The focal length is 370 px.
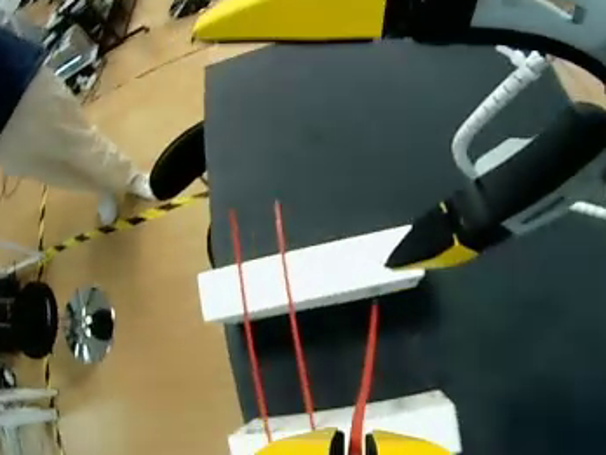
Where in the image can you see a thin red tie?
(364,375)

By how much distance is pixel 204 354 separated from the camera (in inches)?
53.12

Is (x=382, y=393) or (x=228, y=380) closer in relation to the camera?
(x=382, y=393)

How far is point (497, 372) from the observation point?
45.0 centimetres

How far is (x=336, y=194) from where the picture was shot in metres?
0.577

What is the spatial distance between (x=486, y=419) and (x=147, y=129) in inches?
72.82

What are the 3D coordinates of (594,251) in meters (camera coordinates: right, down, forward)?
(0.469, 0.026, 0.462)

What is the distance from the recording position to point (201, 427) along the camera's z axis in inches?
50.07

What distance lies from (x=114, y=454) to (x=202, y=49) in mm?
2065

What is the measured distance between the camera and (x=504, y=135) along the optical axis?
551mm

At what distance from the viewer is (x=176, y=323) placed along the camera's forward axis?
1.412m

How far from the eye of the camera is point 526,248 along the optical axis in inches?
19.36

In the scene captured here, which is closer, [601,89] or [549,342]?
[549,342]

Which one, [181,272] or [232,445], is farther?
[181,272]

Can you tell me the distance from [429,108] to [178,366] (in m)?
1.301

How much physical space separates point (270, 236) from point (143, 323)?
3.761ft

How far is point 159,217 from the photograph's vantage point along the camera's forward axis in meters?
1.567

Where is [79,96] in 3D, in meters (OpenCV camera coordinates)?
(-1.498, -0.892, 2.008)
